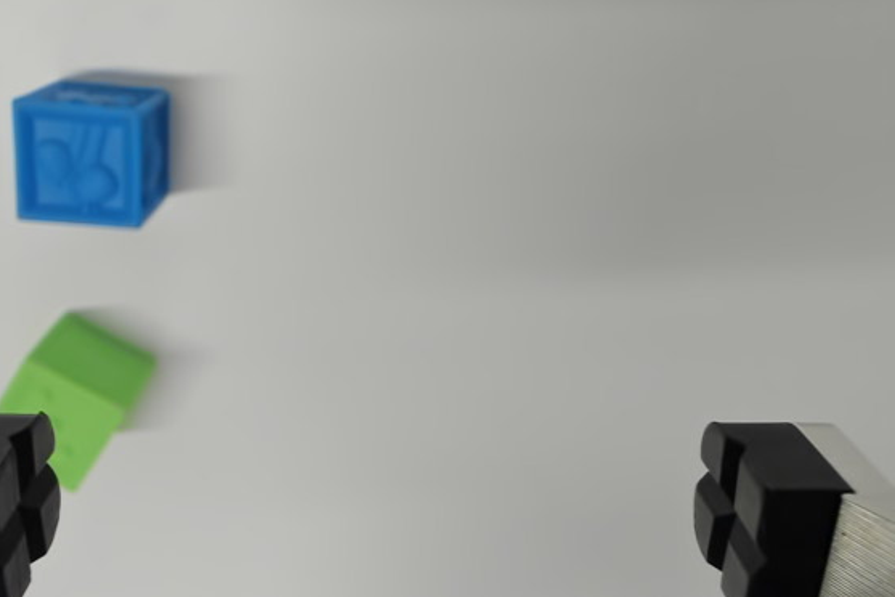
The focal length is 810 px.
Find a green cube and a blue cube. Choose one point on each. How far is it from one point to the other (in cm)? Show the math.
Green cube: pixel (80, 393), depth ≈ 38.9 cm
Blue cube: pixel (90, 151), depth ≈ 35.6 cm
Offset across the image ≈ 11.4 cm
Depth offset = 38.9 − 35.6 = 3.3 cm
Total distance = √(offset across the image² + depth offset²) = √(11.4² + 3.3²) = 11.9 cm
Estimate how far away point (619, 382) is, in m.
0.451
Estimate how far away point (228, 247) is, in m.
0.423
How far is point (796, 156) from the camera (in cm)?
41.2
